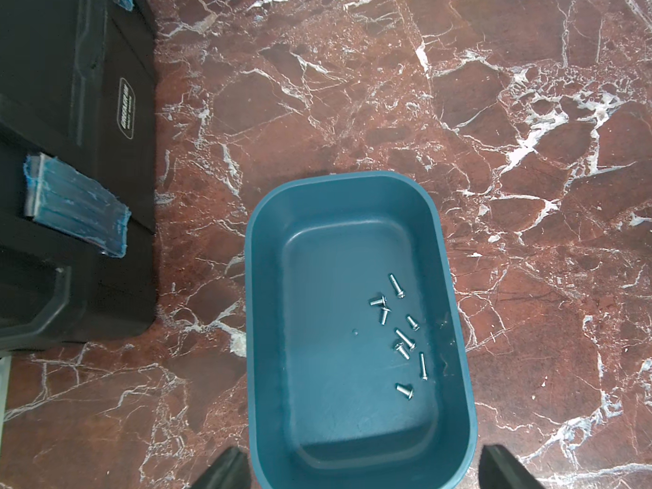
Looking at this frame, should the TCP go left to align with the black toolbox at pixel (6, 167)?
Yes.
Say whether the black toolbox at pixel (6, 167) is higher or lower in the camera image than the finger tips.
Higher.
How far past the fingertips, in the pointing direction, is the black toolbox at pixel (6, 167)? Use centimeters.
13.8 centimetres.
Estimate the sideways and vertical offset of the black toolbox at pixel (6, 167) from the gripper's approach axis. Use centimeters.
Left 21.6 centimetres and up 5.8 centimetres.
